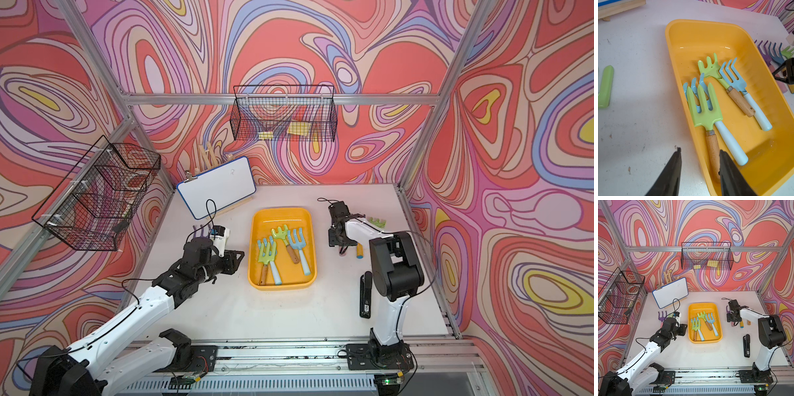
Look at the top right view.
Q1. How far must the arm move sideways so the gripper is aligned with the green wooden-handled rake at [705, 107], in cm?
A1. right 1.3

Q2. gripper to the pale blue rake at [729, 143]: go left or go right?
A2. right

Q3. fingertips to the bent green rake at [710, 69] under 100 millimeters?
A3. Nope

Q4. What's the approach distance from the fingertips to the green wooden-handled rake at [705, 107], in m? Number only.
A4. 0.148

